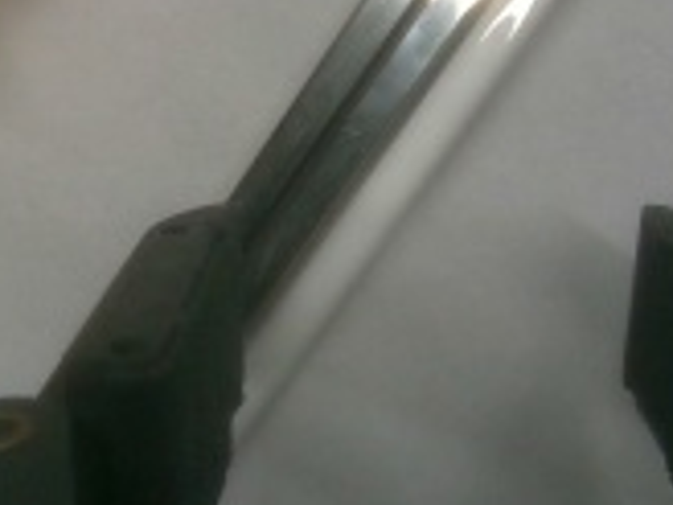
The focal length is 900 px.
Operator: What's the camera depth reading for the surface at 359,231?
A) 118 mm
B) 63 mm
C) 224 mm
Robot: A
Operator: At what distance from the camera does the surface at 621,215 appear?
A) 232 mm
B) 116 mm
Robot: B
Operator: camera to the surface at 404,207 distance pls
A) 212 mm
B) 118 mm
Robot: B
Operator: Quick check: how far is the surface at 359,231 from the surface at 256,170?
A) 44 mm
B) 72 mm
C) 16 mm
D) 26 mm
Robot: C
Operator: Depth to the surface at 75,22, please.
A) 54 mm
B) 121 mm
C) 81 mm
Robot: B
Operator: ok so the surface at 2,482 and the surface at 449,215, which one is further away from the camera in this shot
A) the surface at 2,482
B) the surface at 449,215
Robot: B
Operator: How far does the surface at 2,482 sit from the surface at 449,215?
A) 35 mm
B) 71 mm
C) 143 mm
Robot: B
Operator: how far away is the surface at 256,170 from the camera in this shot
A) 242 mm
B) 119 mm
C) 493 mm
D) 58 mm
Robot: B
